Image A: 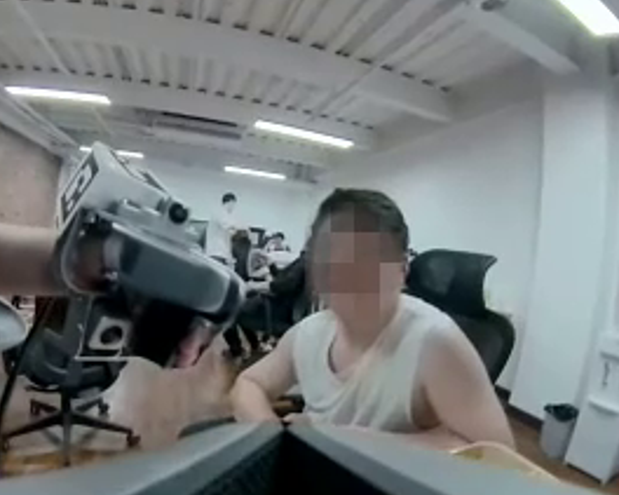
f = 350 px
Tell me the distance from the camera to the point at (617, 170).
1.85 meters
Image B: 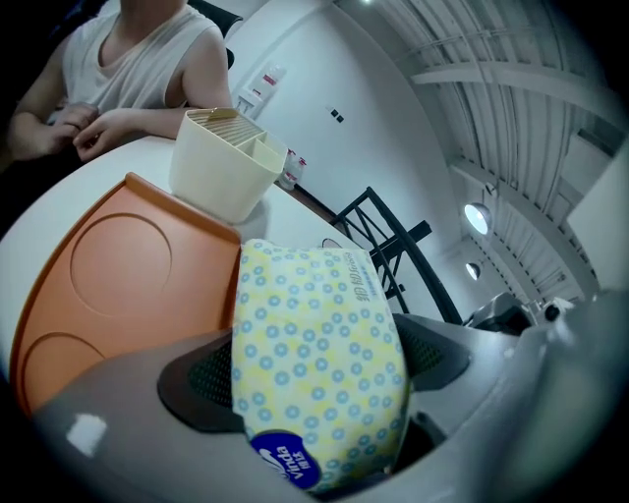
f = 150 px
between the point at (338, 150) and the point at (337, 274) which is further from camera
the point at (338, 150)
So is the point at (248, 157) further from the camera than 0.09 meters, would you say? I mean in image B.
yes
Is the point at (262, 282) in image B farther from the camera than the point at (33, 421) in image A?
no
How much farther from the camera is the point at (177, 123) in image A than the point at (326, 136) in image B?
2.57 meters
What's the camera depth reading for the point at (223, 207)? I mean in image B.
0.20 meters
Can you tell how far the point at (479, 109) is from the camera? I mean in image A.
3.07 meters
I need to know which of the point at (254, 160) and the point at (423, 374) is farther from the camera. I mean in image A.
the point at (254, 160)
